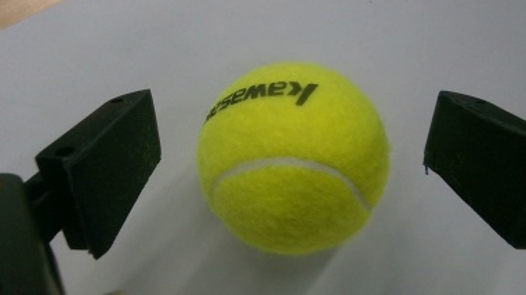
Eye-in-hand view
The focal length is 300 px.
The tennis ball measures 0.06 m across.
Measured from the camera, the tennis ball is 0.08 m away.
